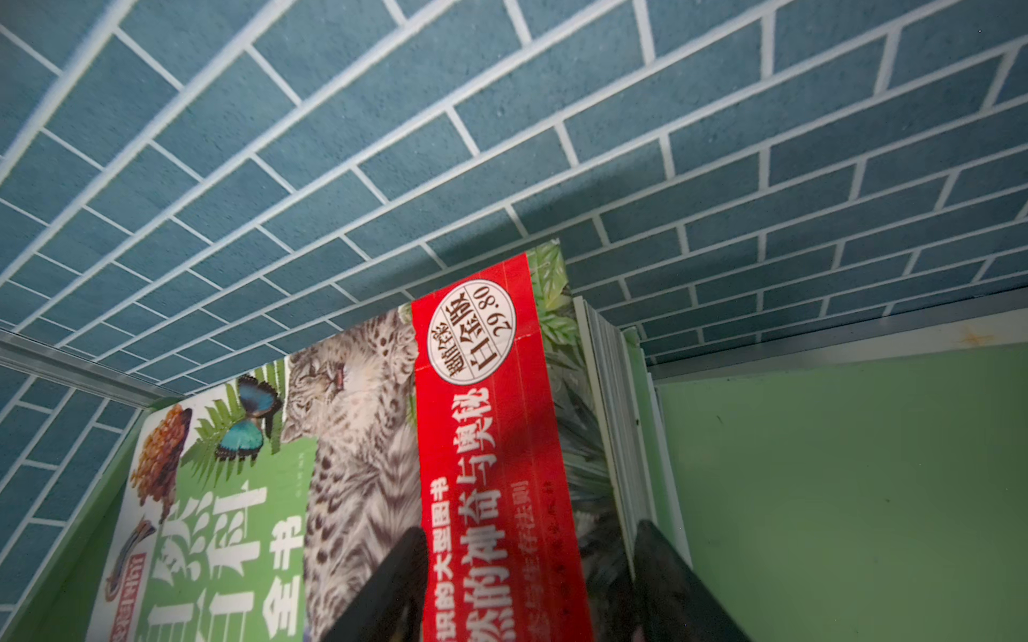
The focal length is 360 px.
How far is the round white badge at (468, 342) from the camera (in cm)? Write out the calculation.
Physical span ≈ 3.6 cm
Edge pixels: (458, 384), (485, 279)
Span in pixels = sqrt((485 - 458)^2 + (384 - 279)^2) = 108 px
Distance = focal length * physical span / span in pixels = 360 * 3.6 / 108 = 12.0 cm
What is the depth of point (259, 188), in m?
0.298
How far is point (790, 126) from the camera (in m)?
0.250
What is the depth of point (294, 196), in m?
0.304
